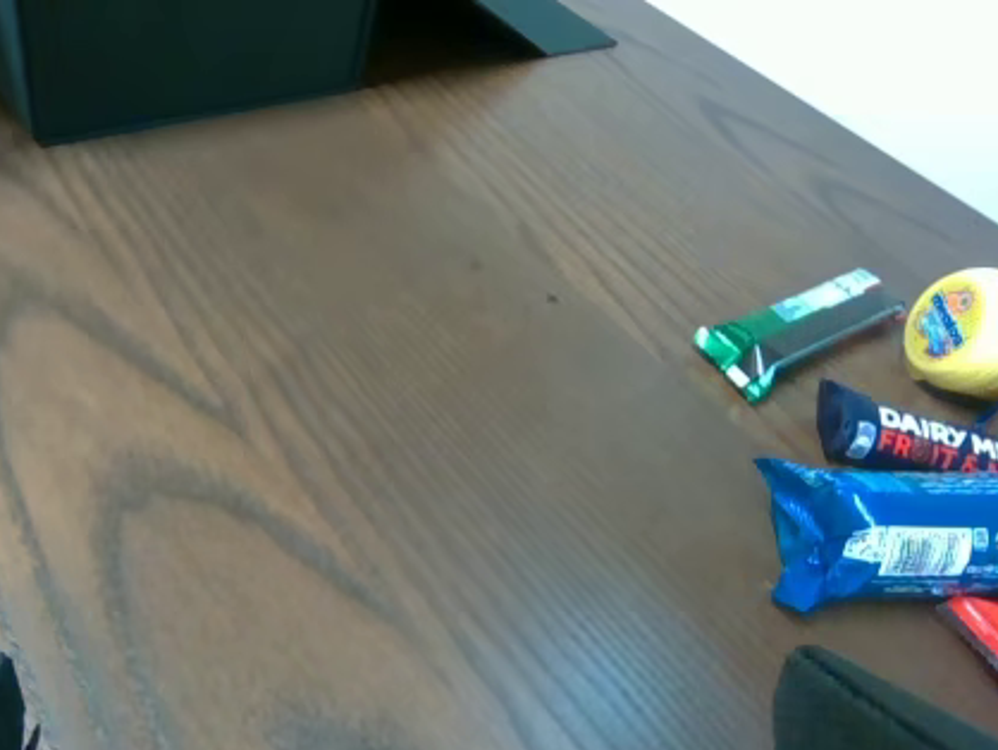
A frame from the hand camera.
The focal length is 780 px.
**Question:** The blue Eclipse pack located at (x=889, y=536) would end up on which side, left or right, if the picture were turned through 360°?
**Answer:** Right

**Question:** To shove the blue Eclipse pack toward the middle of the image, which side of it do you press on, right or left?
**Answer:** Right

